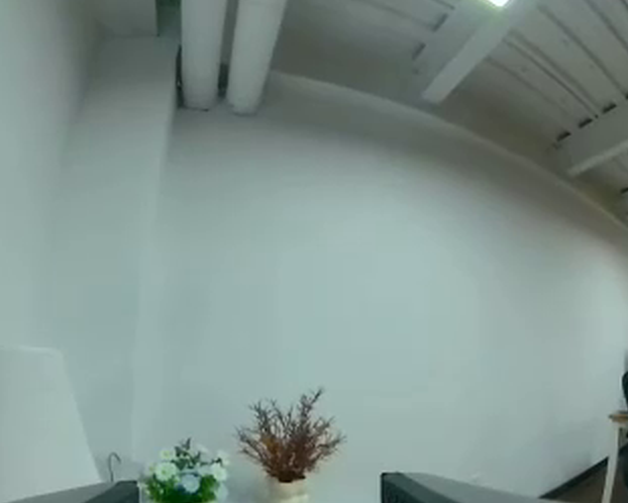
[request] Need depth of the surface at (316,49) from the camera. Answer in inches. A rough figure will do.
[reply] Roughly 65 inches from the viewpoint.
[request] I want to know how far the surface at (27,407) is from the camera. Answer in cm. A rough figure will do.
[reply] Estimated at 15 centimeters.
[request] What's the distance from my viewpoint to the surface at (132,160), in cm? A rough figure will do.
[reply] Looks like 102 centimeters.
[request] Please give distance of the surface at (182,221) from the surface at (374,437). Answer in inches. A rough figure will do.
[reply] Roughly 51 inches.
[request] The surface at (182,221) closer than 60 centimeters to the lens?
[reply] No
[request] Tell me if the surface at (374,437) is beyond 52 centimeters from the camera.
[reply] Yes
